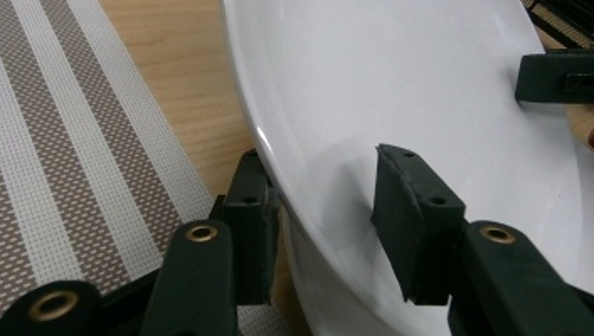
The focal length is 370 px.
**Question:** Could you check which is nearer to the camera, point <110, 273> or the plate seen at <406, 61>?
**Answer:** Point <110, 273>.

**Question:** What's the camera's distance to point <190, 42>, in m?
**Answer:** 0.190 m.

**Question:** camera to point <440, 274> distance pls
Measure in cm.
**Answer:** 7.5 cm.

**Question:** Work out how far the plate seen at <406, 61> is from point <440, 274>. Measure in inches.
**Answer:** 4.1 in.

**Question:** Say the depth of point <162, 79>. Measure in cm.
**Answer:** 16.9 cm.

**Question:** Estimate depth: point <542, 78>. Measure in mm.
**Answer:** 182 mm.

